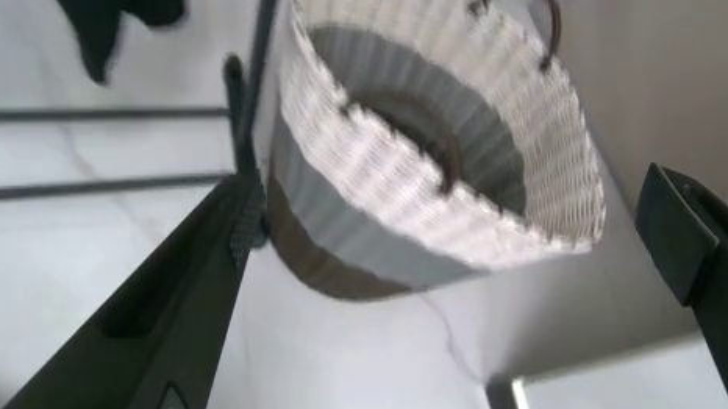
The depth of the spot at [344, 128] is 56.5 cm.
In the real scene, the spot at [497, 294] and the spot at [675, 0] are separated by 81.4 cm, point to point.
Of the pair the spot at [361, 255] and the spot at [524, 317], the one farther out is the spot at [524, 317].
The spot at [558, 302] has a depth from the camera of 108.9 cm.
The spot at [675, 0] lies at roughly 111.0 cm from the camera.
